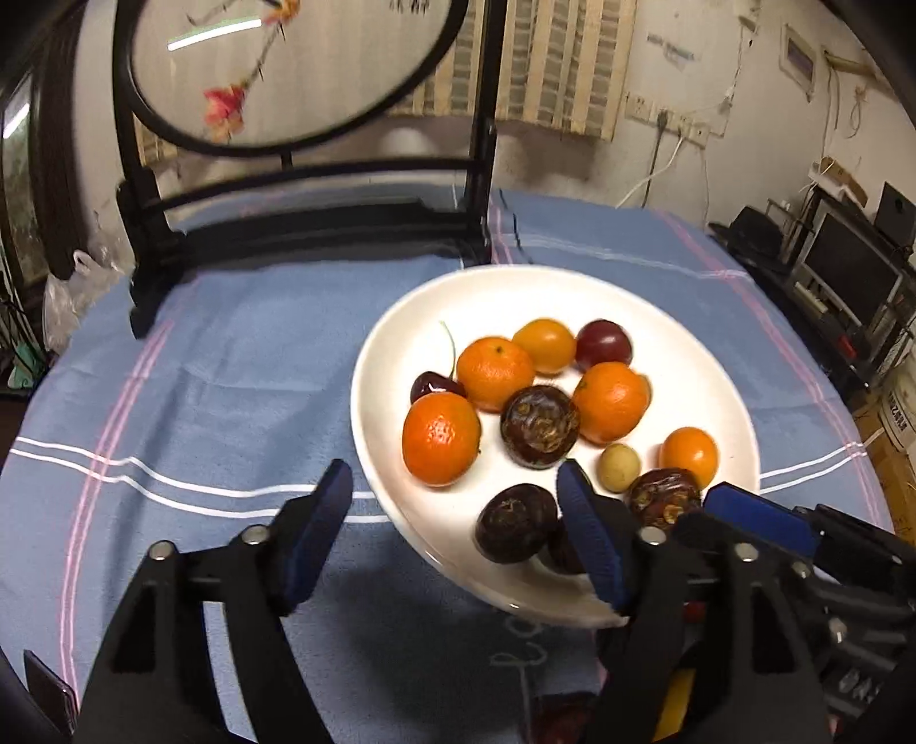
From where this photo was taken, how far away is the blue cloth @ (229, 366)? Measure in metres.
0.218
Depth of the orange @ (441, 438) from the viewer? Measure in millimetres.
145
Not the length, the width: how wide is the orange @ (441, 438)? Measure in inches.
1.3
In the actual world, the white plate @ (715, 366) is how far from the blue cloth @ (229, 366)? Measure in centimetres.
36.0
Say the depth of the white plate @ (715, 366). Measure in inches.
8.3
